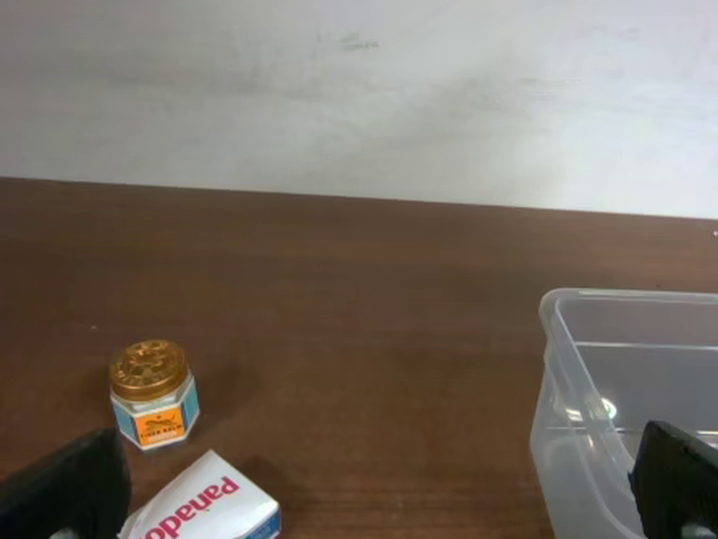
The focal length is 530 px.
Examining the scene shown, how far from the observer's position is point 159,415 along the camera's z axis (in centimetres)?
28.4

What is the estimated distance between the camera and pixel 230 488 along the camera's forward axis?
0.245m

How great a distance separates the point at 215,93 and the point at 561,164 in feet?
1.313

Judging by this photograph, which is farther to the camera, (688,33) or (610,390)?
(688,33)

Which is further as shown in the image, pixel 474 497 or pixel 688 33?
pixel 688 33

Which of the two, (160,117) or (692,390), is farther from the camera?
(160,117)

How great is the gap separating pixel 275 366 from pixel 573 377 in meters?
0.204

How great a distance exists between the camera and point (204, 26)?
55.0 cm

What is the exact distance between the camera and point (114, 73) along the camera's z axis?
1.900 ft

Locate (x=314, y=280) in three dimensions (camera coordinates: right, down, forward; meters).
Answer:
(-0.038, 0.010, 0.464)

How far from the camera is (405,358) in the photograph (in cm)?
37.8

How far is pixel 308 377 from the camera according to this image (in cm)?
35.6

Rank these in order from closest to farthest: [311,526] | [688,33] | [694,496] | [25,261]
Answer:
[694,496] < [311,526] < [25,261] < [688,33]

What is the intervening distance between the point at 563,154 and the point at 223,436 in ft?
1.582

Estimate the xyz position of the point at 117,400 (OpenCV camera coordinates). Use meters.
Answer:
(-0.126, 0.069, 0.281)

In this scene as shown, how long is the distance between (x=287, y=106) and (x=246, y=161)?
0.082m

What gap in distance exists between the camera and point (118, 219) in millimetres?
552

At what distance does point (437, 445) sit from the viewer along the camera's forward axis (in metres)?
0.310

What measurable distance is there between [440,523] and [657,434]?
8.15 inches

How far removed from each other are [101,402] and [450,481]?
0.216 m

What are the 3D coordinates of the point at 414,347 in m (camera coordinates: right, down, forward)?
(0.042, 0.058, 0.390)

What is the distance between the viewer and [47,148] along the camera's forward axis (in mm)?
627

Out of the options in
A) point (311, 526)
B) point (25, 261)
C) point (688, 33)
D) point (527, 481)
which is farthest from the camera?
point (688, 33)
